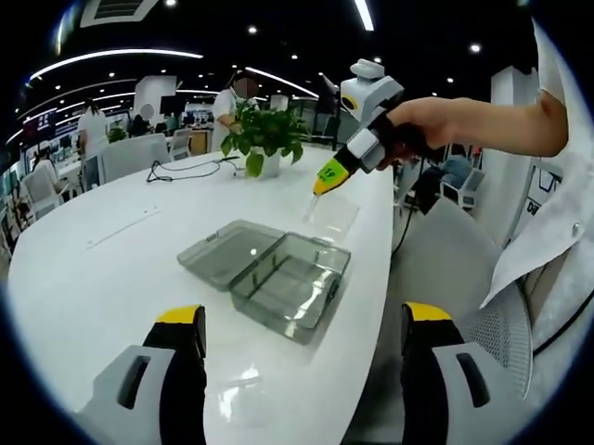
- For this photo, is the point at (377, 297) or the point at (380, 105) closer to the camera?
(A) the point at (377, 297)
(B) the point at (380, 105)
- (B)
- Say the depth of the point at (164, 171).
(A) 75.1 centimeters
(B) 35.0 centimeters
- (A)
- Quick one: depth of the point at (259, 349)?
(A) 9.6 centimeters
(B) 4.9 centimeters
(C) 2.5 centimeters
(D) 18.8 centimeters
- (D)
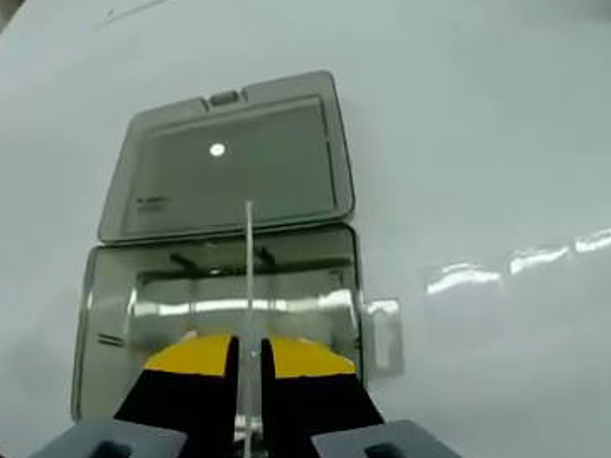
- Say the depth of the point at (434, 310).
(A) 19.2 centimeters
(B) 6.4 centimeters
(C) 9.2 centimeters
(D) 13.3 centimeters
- (A)
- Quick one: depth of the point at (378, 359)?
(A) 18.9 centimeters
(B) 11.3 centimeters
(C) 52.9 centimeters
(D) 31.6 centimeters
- (A)
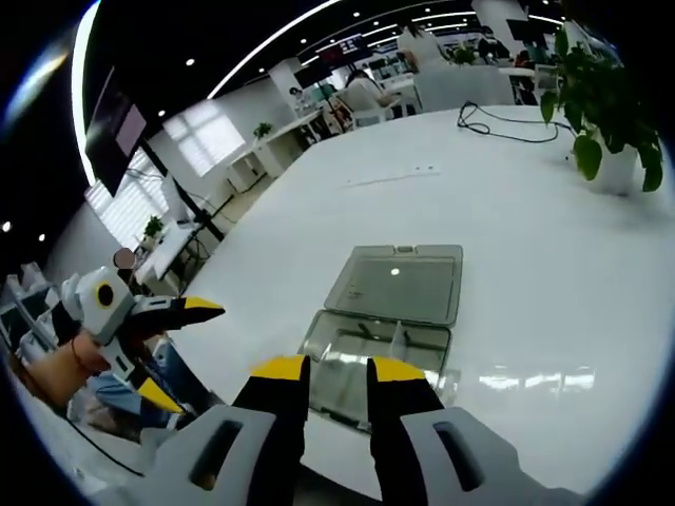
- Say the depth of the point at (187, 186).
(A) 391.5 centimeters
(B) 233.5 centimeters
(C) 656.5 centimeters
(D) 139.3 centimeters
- (A)
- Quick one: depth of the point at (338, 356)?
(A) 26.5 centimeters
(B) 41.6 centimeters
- (A)
